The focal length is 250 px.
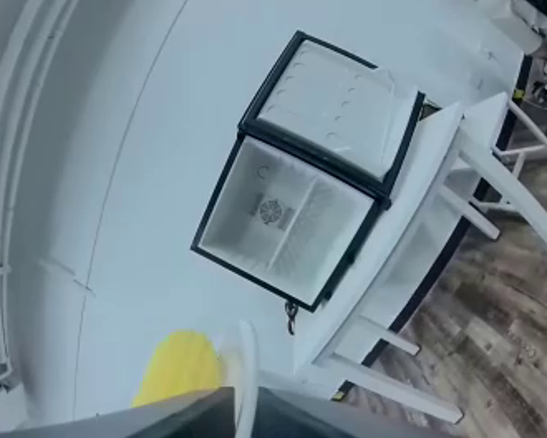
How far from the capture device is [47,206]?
4.825 ft

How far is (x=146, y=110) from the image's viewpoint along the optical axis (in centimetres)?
139.0

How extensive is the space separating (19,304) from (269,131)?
2733 mm

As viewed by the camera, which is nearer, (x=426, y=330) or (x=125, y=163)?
(x=426, y=330)

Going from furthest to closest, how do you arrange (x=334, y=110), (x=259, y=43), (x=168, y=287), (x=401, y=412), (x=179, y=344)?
(x=168, y=287) > (x=259, y=43) > (x=401, y=412) > (x=334, y=110) > (x=179, y=344)

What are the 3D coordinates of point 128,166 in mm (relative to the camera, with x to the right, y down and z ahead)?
(-898, -358, 1429)

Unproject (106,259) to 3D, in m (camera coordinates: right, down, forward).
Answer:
(-1.160, 0.253, 1.499)

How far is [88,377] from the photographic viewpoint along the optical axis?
5.297 ft

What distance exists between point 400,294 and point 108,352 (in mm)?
2213

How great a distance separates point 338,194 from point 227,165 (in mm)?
425

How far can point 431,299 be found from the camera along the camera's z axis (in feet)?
4.294

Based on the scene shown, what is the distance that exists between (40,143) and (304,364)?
2236 millimetres

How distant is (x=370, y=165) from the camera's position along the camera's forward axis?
26.49 inches

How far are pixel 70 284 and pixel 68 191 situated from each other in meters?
0.734

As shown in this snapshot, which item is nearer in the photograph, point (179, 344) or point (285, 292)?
point (179, 344)

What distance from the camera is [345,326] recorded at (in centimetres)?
65.9

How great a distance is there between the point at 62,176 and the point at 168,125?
910mm

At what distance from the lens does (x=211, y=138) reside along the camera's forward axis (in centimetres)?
139.2

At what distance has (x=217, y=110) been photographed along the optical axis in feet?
4.511

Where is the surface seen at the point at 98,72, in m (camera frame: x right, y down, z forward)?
(-1.115, -1.040, 1.360)

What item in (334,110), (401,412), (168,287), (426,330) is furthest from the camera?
(168,287)

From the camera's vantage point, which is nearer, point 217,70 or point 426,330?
point 426,330

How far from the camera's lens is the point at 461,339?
37.60 inches
